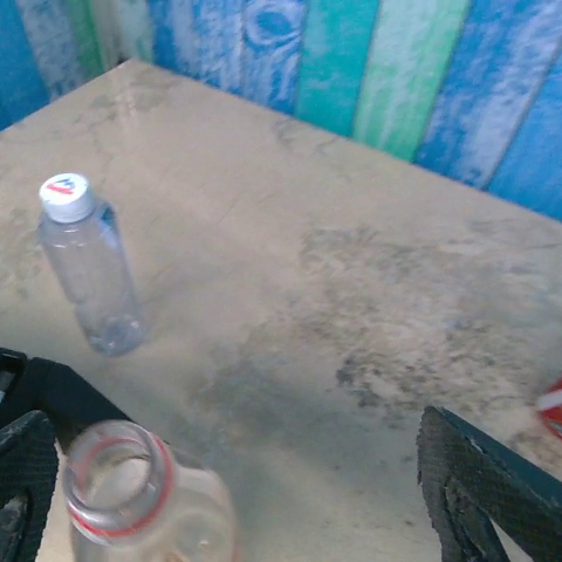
### Going to the bottle at pixel (80, 237) and then back again, does the gripper move rightward first, in the camera's view?
no

### After a top-bottom mirror of this image, would the bottle at pixel (80, 237) sit in the right or left half?
left

